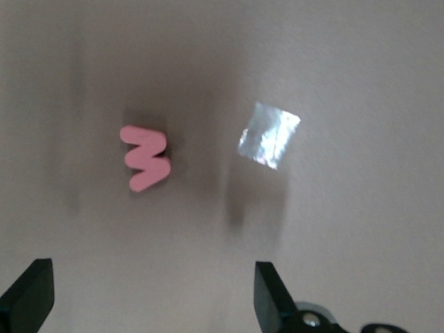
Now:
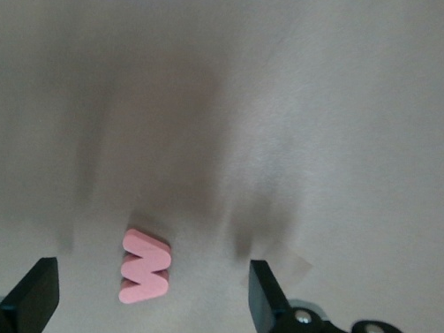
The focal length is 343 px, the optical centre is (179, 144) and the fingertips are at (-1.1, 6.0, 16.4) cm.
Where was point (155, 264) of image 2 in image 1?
[154, 148]
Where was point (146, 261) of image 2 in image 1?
[144, 148]
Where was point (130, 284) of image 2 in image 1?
[136, 172]
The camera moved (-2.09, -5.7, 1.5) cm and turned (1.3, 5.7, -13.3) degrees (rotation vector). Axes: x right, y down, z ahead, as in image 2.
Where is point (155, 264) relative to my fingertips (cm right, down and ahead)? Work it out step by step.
Match in image 1: (154, 148)
Lens distortion: small
Without the rotation = (154, 148) rotated by (-1.3, -5.7, 13.3) degrees = (118, 146)
Disparity in y = 146 - 264 = -118 px
Pixels from centre = 146 - 144 = 2 px
Depth = (focal length * move down - pixels from centre * move ahead) / disparity = (343 * (-5.7) - 2 * 1.5) / (-118) = (-1955.1 - 3) / (-118) = -1958.1 / (-118) = 16.6 cm
Right of the camera = (x - centre x) * depth / focal length = (155 - 179) * 16.6 / 343 = -1.2 cm
Down from the camera = (y - centre y) * depth / focal length = (264 - 144) * 16.6 / 343 = 5.8 cm
Offset = (right, down, depth) - fingertips = (-1.2, 5.8, 16.6) - (-1.1, 6.0, 16.4) = (-0.1, -0.2, 0.2) cm
Between the fingers? yes
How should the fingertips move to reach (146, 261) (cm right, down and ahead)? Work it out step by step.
Match in image 1: (144, 148)
Lens distortion: small
Without the rotation = (144, 148) rotated by (-1.3, -5.7, 13.3) degrees = (108, 144)
Disparity in y = 144 - 261 = -117 px
Pixels from centre = 144 - 144 = 0 px
Depth = (focal length * move down - pixels from centre * move ahead) / disparity = (343 * (-5.7) - 0 * 1.5) / (-117) = (-1955.1 - 0) / (-117) = -1955.1 / (-117) = 16.7 cm
Right of the camera = (x - centre x) * depth / focal length = (146 - 179) * 16.7 / 343 = -1.6 cm
Down from the camera = (y - centre y) * depth / focal length = (261 - 144) * 16.7 / 343 = 5.7 cm
Offset = (right, down, depth) - fingertips = (-1.6, 5.7, 16.7) - (-1.1, 6.0, 16.4) = (-0.5, -0.3, 0.3) cm
Between the fingers? yes
